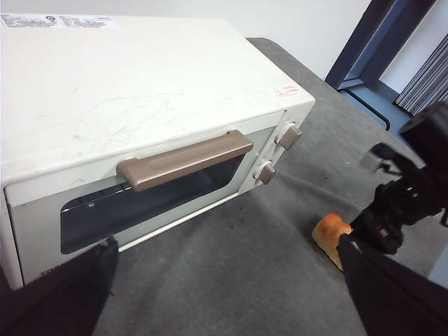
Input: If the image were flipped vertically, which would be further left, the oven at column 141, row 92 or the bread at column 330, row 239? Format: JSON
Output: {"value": "the oven"}
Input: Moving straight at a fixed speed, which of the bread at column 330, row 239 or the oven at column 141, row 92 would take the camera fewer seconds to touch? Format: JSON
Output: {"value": "the oven"}
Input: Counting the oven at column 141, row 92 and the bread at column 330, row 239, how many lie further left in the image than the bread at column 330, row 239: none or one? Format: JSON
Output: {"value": "one"}
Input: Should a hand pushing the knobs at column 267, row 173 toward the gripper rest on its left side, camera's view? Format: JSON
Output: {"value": "no"}
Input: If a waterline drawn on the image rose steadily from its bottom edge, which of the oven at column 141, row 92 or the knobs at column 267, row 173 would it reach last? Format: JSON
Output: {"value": "the oven"}
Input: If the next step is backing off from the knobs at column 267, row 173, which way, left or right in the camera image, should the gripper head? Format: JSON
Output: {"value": "left"}
